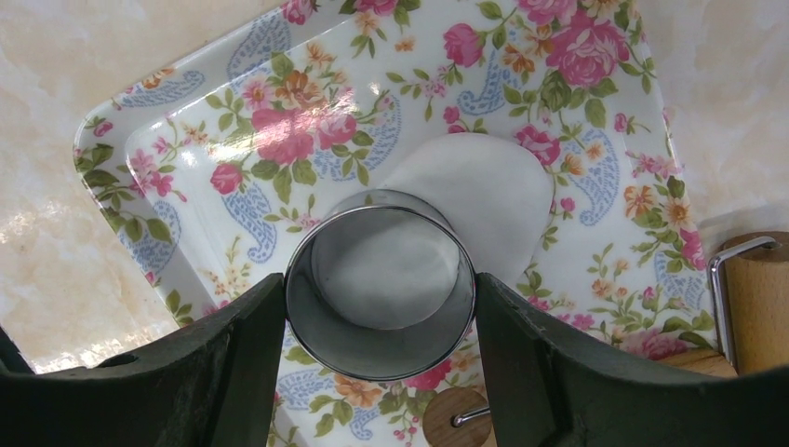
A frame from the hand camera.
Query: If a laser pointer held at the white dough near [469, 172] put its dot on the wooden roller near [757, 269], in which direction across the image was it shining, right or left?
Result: Right.
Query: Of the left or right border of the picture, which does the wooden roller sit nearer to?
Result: Right.
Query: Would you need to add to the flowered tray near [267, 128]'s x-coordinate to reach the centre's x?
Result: Yes.
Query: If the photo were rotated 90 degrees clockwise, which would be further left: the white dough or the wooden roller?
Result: The wooden roller.
